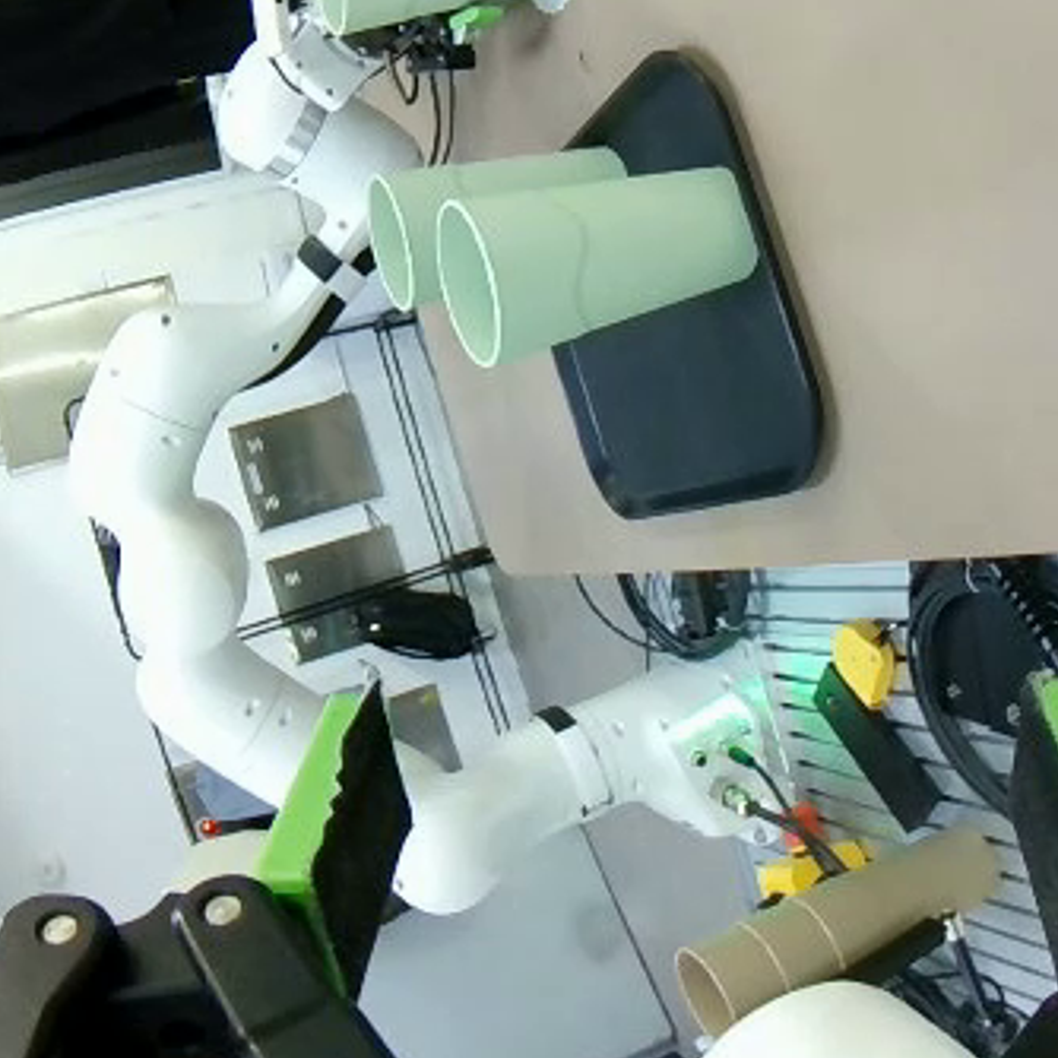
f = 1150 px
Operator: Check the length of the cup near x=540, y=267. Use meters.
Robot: 0.167
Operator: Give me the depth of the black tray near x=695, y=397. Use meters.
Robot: 0.732
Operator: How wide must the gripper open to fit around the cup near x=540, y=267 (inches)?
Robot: 2.9
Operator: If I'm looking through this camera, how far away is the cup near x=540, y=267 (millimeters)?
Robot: 546
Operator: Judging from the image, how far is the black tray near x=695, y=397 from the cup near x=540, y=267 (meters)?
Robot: 0.210
